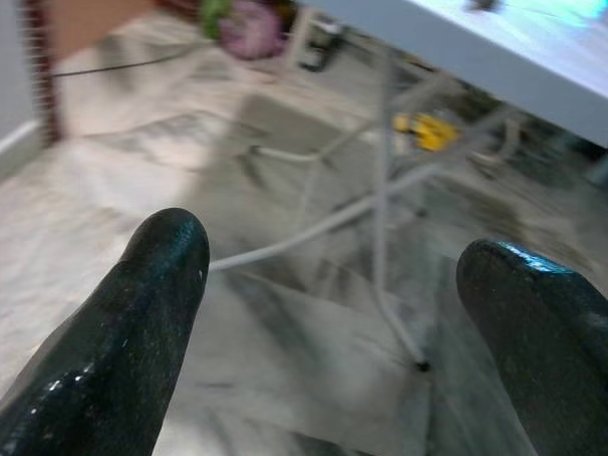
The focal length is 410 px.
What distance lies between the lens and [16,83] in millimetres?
842

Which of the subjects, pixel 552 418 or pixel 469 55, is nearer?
pixel 552 418

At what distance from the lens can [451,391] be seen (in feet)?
3.090

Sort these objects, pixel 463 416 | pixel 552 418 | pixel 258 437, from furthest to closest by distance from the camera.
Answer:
pixel 463 416 > pixel 258 437 > pixel 552 418

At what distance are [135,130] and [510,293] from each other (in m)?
1.199

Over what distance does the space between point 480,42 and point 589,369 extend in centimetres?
34.7

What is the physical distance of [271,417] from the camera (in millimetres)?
804

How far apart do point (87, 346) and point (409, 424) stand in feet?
3.068

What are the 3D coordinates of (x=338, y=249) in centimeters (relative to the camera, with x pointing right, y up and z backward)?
(9.4, -5.8, -110.0)

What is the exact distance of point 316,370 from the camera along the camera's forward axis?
2.865 ft

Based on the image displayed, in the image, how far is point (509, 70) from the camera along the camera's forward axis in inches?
13.82

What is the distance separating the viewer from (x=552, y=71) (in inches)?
13.55

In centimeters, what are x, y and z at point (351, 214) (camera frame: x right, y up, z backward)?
(9.4, 2.7, -80.2)

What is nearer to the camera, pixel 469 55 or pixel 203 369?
pixel 469 55

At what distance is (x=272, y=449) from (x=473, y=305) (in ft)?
2.616

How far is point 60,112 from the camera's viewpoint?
38.01 inches

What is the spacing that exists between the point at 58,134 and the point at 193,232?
1091 mm

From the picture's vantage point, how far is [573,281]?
0.075 meters

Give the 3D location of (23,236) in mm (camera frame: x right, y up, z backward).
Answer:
(-584, -18, -848)

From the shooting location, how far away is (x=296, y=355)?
2.887 ft

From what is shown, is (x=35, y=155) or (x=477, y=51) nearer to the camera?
(x=477, y=51)

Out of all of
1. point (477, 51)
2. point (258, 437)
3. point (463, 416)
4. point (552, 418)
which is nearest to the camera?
point (552, 418)
